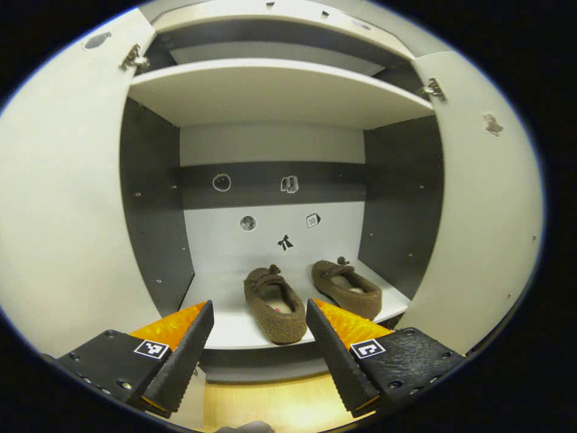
Depth estimate for pixel (323,132), please. Report lengths in cm. Just the number.
Answer: 45.3
For this image, determine the depth of pixel (372,100). Report lengths in cm. Just the number.
Answer: 25.8
How much distance separates the camera from pixel (312,148), in cm? Just the number.
Answer: 45.6
Judging from the image, how far is pixel (297,212) from pixel (323,132), in cm? Just the number.
Answer: 24.8
From where the camera stands, is pixel (303,183) or pixel (107,145) closer?
Answer: pixel (107,145)
